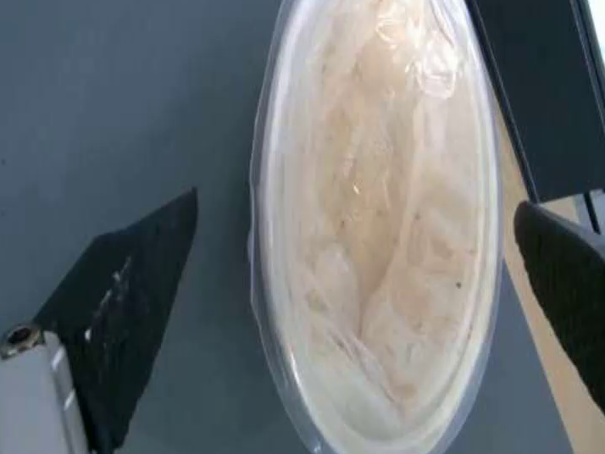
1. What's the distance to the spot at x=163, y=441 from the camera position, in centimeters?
16.3cm
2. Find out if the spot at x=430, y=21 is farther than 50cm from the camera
no
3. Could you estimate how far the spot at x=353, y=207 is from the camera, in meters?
0.211m
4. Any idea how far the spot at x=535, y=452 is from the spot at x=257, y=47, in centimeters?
37.0cm
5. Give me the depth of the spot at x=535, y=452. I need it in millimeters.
375mm
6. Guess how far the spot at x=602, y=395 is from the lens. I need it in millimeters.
91mm
